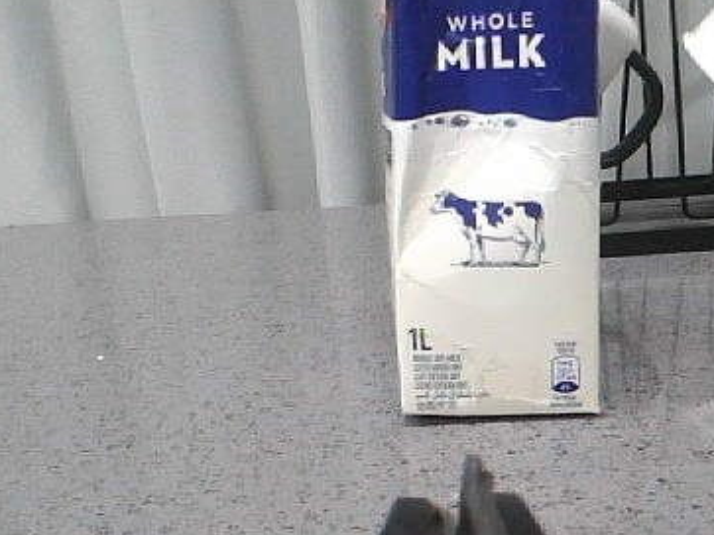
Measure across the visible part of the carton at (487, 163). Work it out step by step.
Actual size: about 7.0 cm
Endpoints: (386, 163), (596, 163)
Size in pixels = 596 - 386 = 210 px
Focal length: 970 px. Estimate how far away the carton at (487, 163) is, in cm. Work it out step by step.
Distance = focal length * actual size / size in pixels = 970 * 7.0 / 210 = 32.3 cm
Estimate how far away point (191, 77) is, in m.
0.68
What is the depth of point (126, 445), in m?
0.37
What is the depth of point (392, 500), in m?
0.32
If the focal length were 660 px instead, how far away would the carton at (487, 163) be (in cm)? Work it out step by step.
Distance = focal length * actual size / size in pixels = 660 * 7.0 / 210 = 22.0 cm
